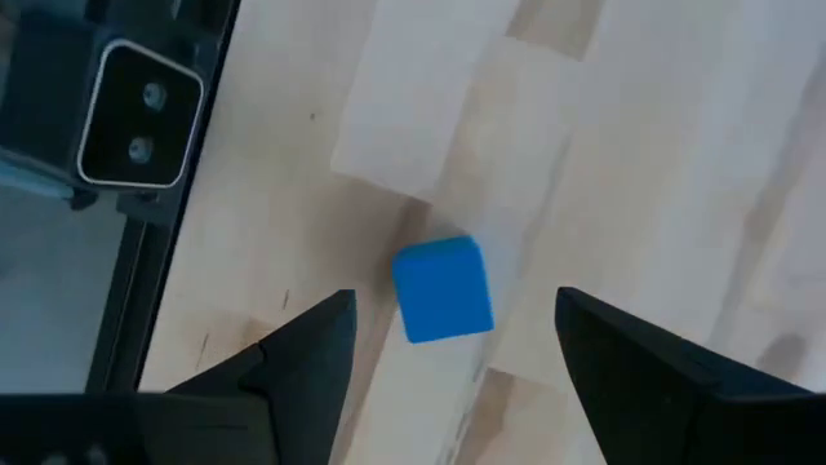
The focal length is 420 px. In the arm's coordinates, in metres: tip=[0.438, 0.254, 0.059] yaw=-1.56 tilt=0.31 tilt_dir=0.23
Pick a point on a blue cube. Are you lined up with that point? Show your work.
Blue cube: pixel (443, 289)
Spot straight below the gripper: (457, 282)
Gap right in the image ≈ -0.005 m
Gap up in the image ≈ -0.003 m
Image right, in the arm's axes = (cos(yaw), sin(yaw)) = (cos(-1.56), sin(-1.56)) = (0.011, -1.000)
Image up, in the arm's axes = (-sin(yaw), cos(yaw)) = (1.000, 0.011)
Move = gap right * image right + gap up * image up = -0.005 * (0.011, -1.000) + (-0.003) * (1.000, 0.011) = (-0.003, 0.005) m
New position = tip + move = (0.438, 0.254) + (-0.003, 0.005) = (0.435, 0.259) m
Distance to move = sqrt((-0.003)^2 + 0.005^2) = 0.006 m
Lined up (within 0.02 m)? 0.006 < 0.02, so yes
